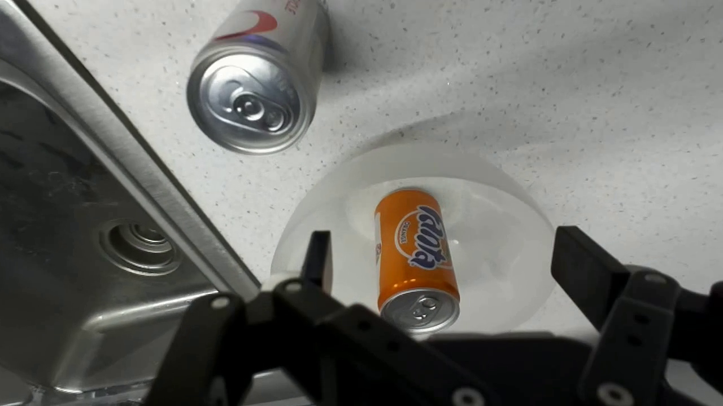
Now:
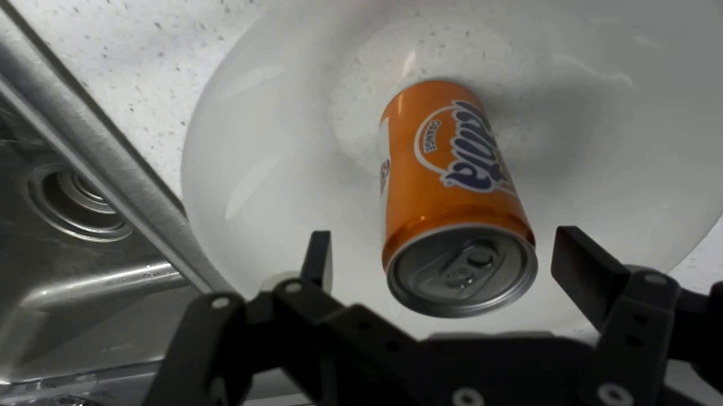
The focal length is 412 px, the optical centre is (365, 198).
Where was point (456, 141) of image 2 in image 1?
[417, 236]
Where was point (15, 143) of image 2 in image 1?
[95, 204]
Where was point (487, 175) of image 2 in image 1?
[433, 258]
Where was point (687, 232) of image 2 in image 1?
hidden
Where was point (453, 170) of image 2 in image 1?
[414, 256]
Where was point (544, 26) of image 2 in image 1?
[471, 161]
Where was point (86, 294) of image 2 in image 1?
[136, 318]
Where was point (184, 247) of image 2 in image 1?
[238, 287]
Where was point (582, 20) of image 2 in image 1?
[492, 158]
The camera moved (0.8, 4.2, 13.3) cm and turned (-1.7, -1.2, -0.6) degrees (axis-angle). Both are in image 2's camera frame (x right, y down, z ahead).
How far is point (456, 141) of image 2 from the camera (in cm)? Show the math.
Match in image 1: (417, 236)
Lens distortion: small
With the camera's turn undone = (417, 236) rotated by (1.7, 1.2, 0.6) degrees = (425, 224)
Shift in y = 224 - 141 = 83 px
Pixels from centre = 224 - 198 = 26 px
Depth = (focal length * move down - pixels from centre * move ahead) / shift = (412 * 4.2 - 26 * 13.3) / 83 = (1730.4 - 345.8) / 83 = 1384.6 / 83 = 16.7 cm
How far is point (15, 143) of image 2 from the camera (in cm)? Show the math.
Match in image 1: (95, 204)
Lens distortion: small
With the camera's turn undone = (95, 204) rotated by (1.7, 1.2, 0.6) degrees = (107, 189)
Shift in x = 107 - 15 = 92 px
Pixels from centre = 107 - 365 = -258 px
Depth = (focal length * move right - pixels from centre * move ahead) / shift = (412 * 0.8 - (-258) * 13.3) / 92 = (329.6 - (-3431.4)) / 92 = 3761 / 92 = 40.9 cm
